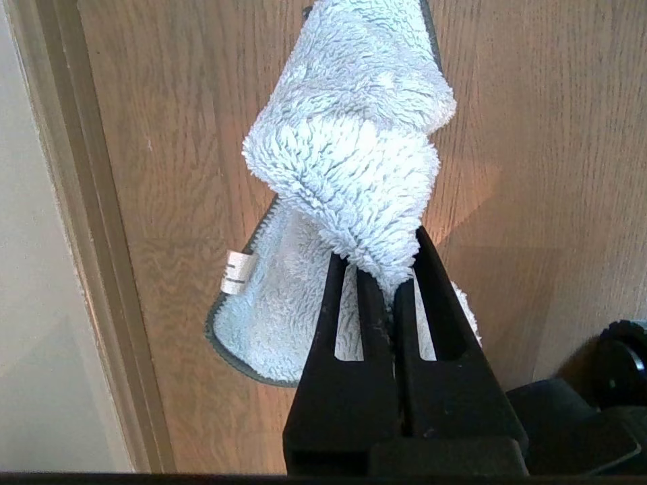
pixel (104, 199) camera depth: 46.1 centimetres
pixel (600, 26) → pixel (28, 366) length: 59.6 centimetres
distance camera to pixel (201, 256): 50.3 centimetres
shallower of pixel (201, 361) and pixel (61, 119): Pixel (61, 119)
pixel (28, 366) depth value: 38.7 centimetres
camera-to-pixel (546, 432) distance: 40.4 centimetres
